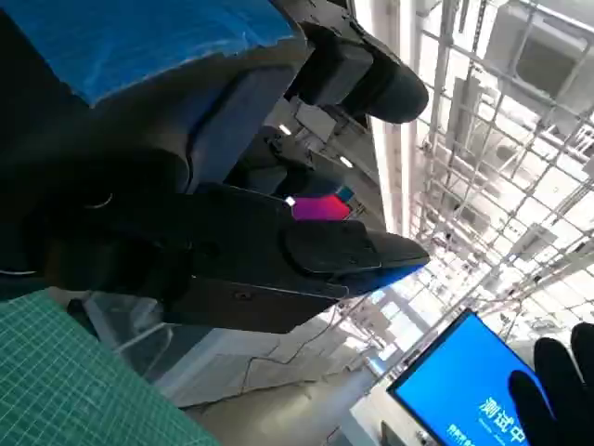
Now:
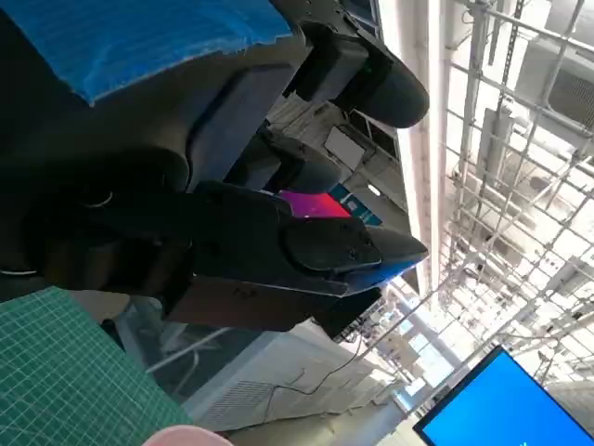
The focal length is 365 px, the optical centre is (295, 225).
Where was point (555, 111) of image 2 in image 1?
[522, 80]
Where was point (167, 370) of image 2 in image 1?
[140, 347]
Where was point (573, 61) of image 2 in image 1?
[540, 29]
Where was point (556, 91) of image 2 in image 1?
[523, 60]
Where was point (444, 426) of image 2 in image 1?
[415, 388]
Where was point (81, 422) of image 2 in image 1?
[37, 406]
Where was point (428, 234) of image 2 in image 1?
[399, 205]
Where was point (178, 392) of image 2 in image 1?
[153, 368]
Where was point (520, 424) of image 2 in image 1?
[485, 380]
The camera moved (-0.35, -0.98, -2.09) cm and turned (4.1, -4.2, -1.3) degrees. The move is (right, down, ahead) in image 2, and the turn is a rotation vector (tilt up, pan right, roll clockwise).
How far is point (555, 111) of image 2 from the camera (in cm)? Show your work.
In image 1: (522, 80)
Lens distortion: small
With the camera's turn undone = (522, 80) rotated by (-4.1, 4.2, 1.3) degrees = (557, 109)
Shift in x = 557 - 555 = 2 px, too small to triangulate
Estimated depth ≈ 233.7 cm
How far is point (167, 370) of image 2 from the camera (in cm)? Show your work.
In image 1: (140, 347)
Lens distortion: small
With the camera's turn undone = (140, 347) rotated by (-4.1, 4.2, 1.3) degrees = (164, 370)
Shift in x = 164 - 167 = -3 px, too small to triangulate
Estimated depth ≈ 125.5 cm
